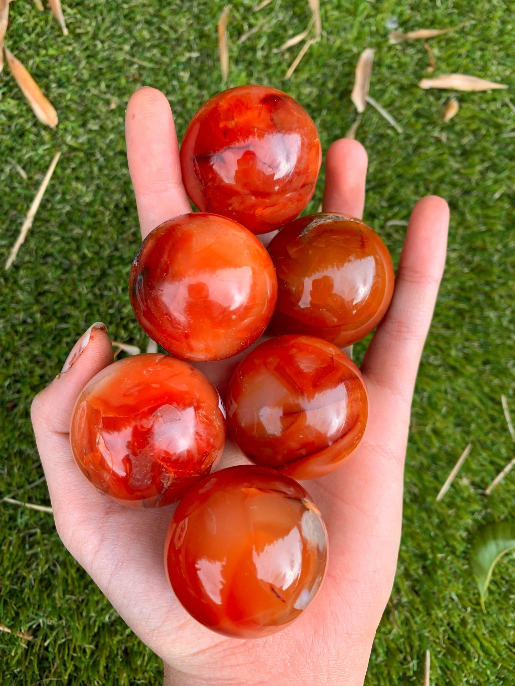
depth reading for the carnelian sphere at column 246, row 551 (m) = 0.24
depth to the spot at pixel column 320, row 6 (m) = 0.37
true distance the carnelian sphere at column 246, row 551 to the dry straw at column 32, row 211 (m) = 0.18
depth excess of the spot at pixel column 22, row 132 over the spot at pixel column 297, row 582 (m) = 0.11
